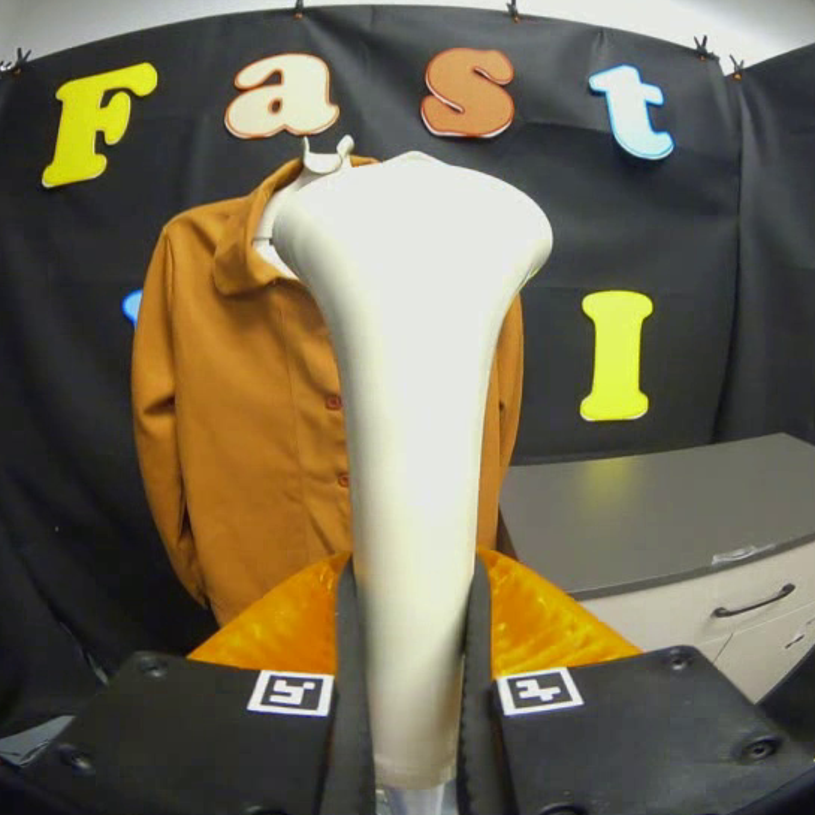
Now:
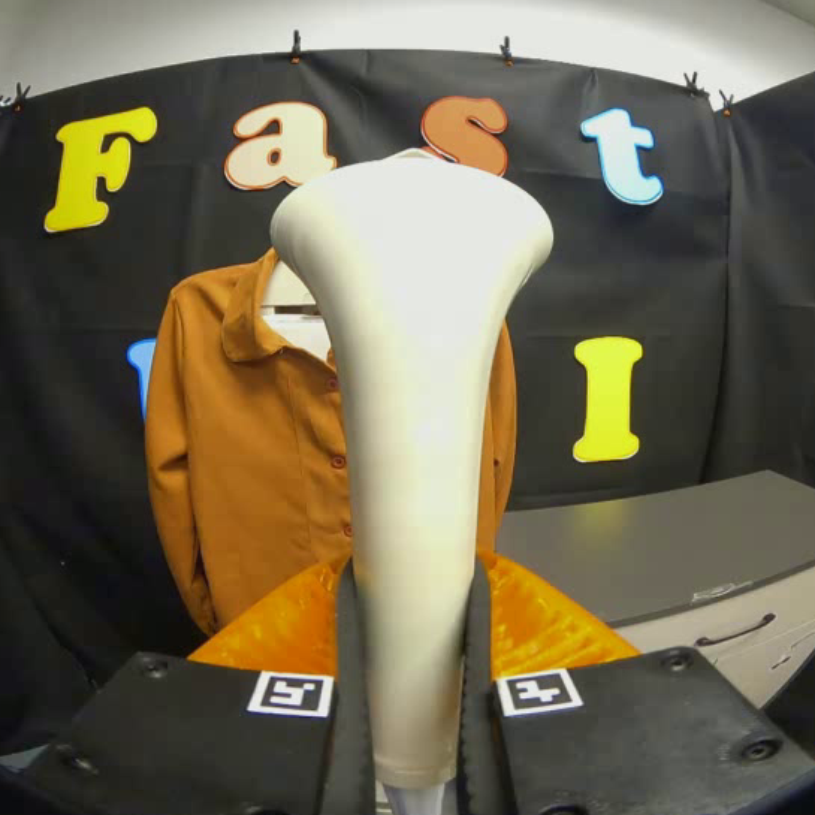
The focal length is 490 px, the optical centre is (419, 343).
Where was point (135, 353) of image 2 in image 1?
[130, 304]
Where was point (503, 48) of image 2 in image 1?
[509, 5]
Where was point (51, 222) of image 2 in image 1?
[49, 177]
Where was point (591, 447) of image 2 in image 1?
[599, 406]
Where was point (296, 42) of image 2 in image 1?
out of view
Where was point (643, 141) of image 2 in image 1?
[653, 98]
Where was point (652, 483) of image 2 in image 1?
[662, 442]
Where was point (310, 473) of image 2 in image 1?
[303, 416]
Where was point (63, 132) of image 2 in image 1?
[63, 90]
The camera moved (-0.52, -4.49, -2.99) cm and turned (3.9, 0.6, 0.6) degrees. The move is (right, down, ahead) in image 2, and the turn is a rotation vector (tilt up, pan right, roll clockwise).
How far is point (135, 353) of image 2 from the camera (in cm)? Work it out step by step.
Match in image 1: (130, 304)
Lens distortion: too large to triangulate
Estimated depth ≈ 85.7 cm
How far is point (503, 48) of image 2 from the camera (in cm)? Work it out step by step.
Match in image 1: (509, 5)
Lens distortion: too large to triangulate
Estimated depth ≈ 100.3 cm
